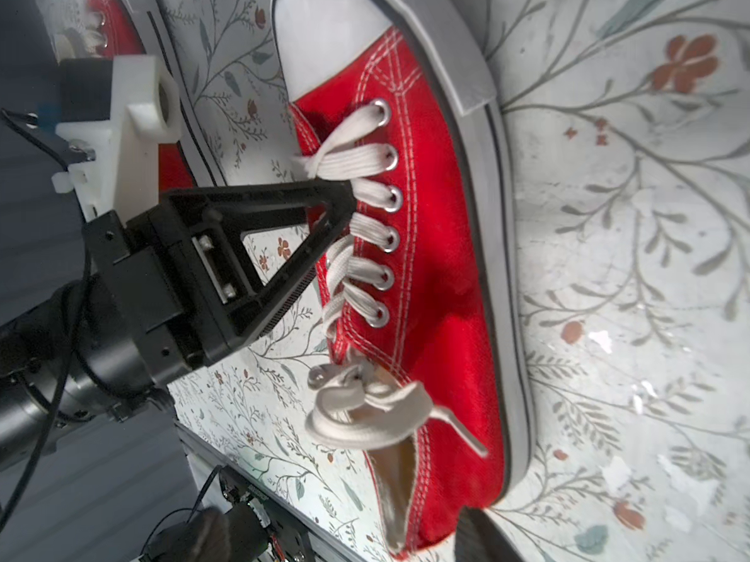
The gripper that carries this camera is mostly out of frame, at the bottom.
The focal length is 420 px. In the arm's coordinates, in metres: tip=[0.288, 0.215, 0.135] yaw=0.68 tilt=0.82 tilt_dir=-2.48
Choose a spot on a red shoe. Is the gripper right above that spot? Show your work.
Red shoe: pixel (420, 388)
Where the gripper would land: (576, 324)
Offset right in the picture ≈ -0.034 m
Offset up in the picture ≈ -0.020 m
Picture right, in the arm's axes = (cos(yaw), sin(yaw)) = (cos(0.68), sin(0.68)) = (0.778, 0.629)
Picture up, in the arm's axes = (-sin(yaw), cos(yaw)) = (-0.629, 0.778)
Move = offset right * picture right + offset up * picture up = -0.034 * (0.778, 0.629) + (-0.020) * (-0.629, 0.778) = (-0.014, -0.037) m
Target = tip + move = (0.288, 0.215) + (-0.014, -0.037) = (0.274, 0.178) m
Length of the move = sqrt((-0.014)^2 + (-0.037)^2) = 0.040 m
Lined up (within 0.02 m)? 0.040 >= 0.02, so no
